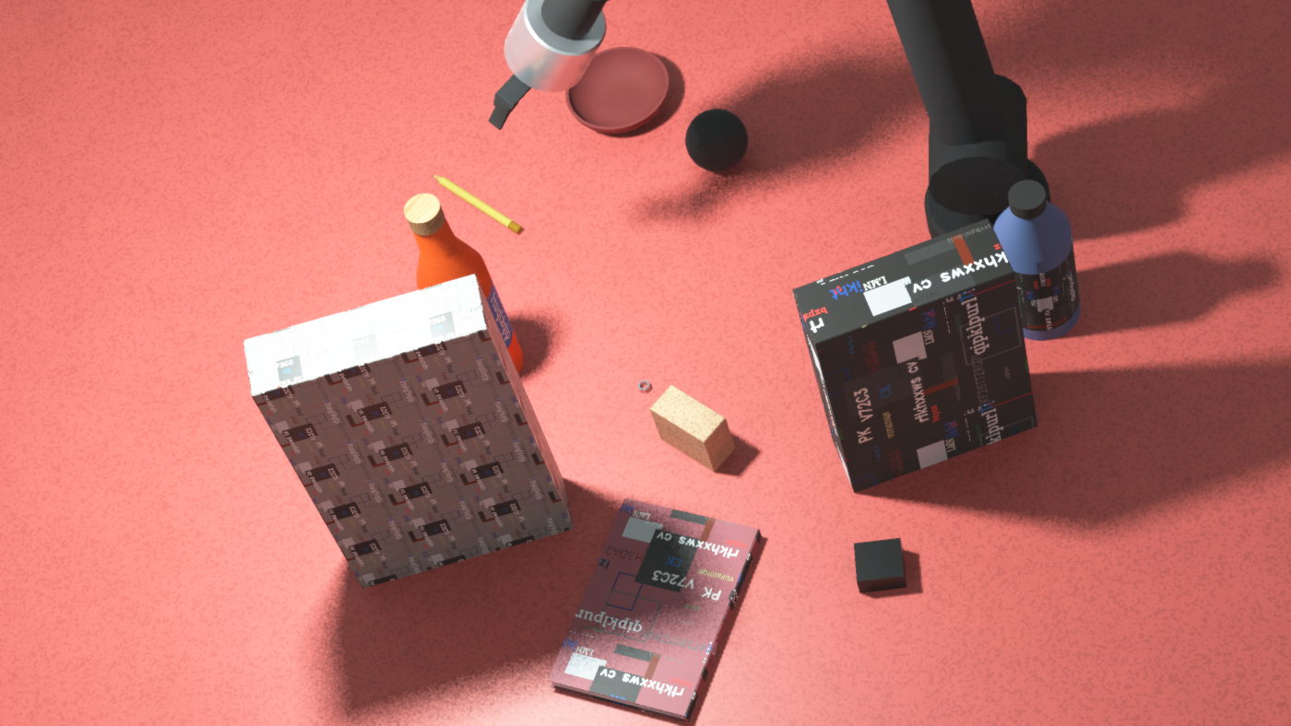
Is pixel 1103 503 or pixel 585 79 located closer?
pixel 1103 503

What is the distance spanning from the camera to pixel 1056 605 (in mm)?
2214

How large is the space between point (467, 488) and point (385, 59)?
58.2 cm

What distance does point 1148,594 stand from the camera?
220.3 centimetres

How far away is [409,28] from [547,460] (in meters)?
0.597

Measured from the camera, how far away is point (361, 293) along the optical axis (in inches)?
99.40

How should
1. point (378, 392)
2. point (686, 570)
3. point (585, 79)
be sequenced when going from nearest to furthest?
point (378, 392), point (686, 570), point (585, 79)

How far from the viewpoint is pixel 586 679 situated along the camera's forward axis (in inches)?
88.43

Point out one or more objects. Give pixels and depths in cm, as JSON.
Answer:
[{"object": "bottle", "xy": [1040, 261], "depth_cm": 225.9}]

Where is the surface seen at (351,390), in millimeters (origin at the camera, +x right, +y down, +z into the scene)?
(-224, 21, 2122)

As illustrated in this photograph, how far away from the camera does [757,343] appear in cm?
240.9

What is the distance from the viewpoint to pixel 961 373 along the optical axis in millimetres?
2213

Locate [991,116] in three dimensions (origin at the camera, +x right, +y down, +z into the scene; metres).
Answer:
(0.284, -0.202, 2.280)

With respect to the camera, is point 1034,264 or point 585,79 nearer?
point 1034,264

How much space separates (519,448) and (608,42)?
552 millimetres

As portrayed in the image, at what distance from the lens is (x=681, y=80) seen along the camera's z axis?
2.589 meters

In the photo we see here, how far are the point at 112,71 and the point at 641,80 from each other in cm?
54.2

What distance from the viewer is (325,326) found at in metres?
2.125
